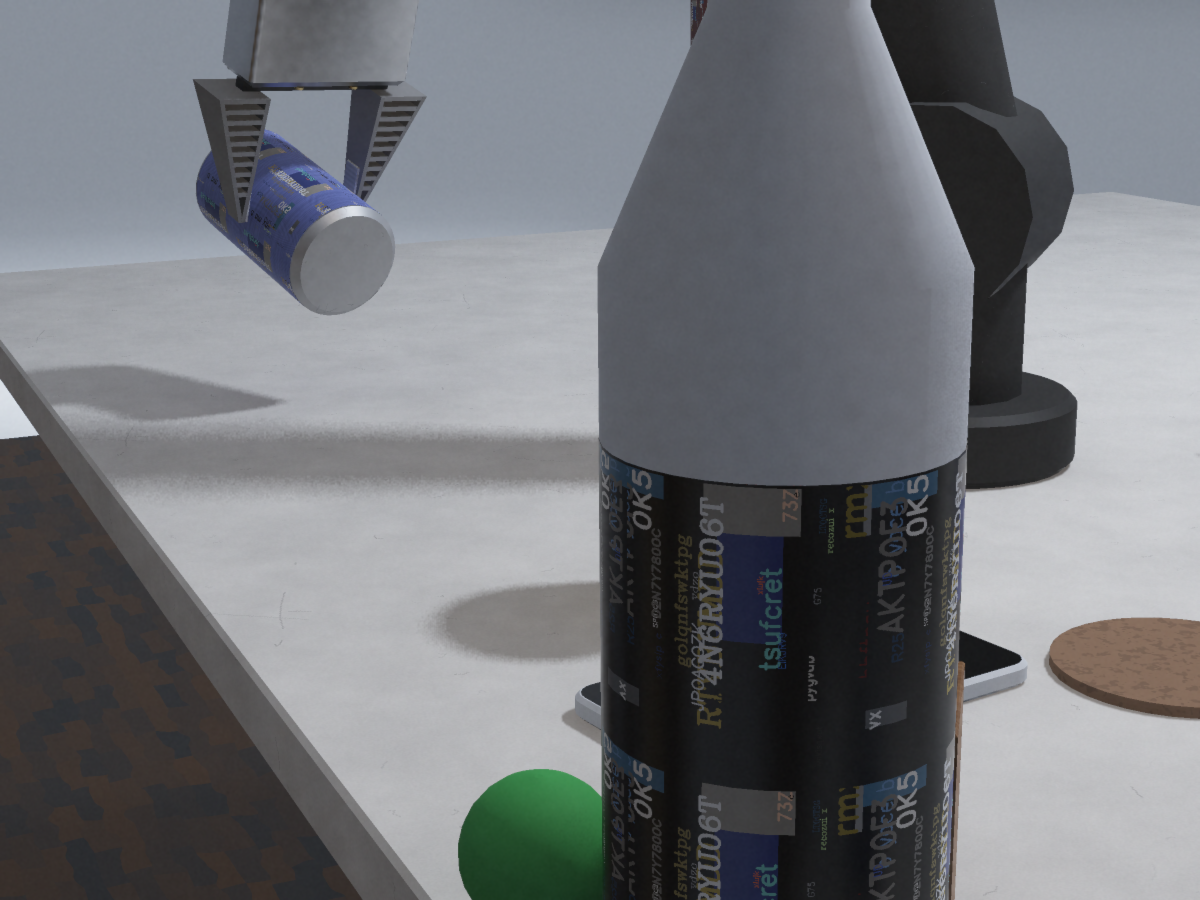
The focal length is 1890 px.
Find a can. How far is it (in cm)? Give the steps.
Location: (304, 229)
Edge pixels: (258, 265), (330, 175)
Span in the image = √((330 - 258)² + (265 - 175)²) = 115 px
Physical span ≈ 6.4 cm
Distance from the camera = focal length × physical span / span in the image = 1890 × 6.4 / 115 = 105.2 cm
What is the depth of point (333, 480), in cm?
92.1
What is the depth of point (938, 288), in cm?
35.8
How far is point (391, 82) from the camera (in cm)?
105.0
